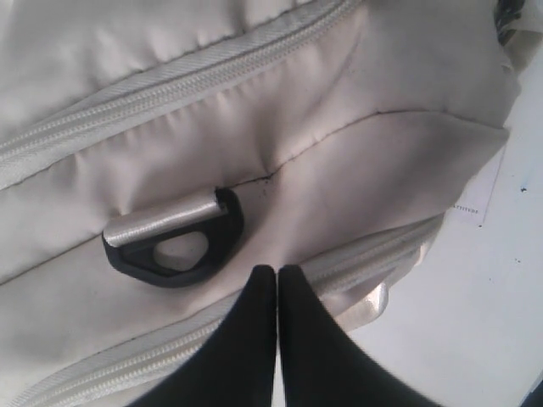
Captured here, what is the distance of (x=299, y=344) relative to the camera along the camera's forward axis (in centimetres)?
7.8

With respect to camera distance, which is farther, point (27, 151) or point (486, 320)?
point (486, 320)

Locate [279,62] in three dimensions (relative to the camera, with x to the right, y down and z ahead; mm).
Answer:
(3, -44, 152)

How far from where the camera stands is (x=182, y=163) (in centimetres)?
14.6

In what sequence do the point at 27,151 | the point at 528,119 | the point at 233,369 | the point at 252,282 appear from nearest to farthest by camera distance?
the point at 233,369 → the point at 252,282 → the point at 27,151 → the point at 528,119

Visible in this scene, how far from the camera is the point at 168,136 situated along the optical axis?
143 mm

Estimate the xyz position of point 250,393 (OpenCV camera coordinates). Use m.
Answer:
(-0.003, 0.031, 0.062)

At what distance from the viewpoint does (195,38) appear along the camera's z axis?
0.493ft

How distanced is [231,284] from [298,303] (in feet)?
0.176

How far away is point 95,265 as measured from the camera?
0.476 ft

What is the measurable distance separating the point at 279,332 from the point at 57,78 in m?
0.115

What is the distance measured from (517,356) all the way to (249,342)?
0.288 meters

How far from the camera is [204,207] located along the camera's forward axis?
0.133 meters

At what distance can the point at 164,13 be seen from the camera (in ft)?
0.492

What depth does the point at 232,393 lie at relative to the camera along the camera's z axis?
0.202 feet

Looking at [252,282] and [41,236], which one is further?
[41,236]

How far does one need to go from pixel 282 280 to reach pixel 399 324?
0.755ft
